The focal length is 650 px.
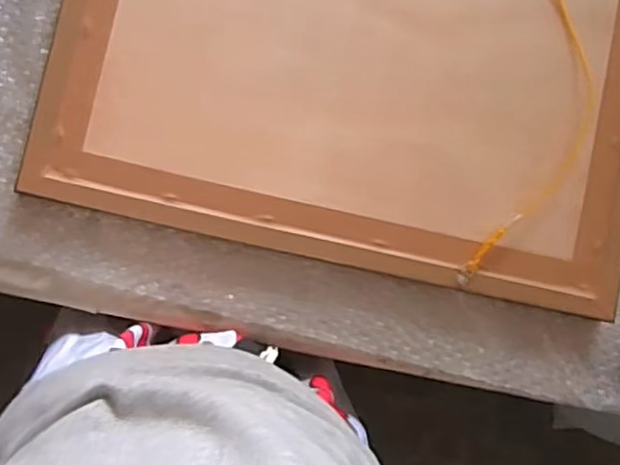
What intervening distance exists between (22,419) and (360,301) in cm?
30.7

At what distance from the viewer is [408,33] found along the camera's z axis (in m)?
0.62

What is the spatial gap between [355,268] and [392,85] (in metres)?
0.18

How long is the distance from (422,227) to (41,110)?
0.37 metres

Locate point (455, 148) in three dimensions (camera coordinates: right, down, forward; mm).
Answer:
(139, -83, 640)

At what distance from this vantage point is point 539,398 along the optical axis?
0.65 metres

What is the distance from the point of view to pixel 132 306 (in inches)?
23.21

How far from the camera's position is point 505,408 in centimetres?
139.1

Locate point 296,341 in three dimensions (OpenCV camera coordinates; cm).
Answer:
(-1.4, 10.0, 61.6)

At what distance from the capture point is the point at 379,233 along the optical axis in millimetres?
621

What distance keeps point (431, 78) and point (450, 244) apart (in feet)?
0.53

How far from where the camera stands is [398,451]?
148.3 centimetres

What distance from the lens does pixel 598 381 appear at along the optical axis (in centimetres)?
66.2

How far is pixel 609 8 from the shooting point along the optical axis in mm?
650

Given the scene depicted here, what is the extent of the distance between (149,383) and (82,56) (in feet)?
1.06

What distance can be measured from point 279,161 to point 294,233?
0.233 ft

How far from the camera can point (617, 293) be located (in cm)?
64.7

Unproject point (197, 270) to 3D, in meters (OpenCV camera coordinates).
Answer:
(-0.104, 0.034, 0.595)
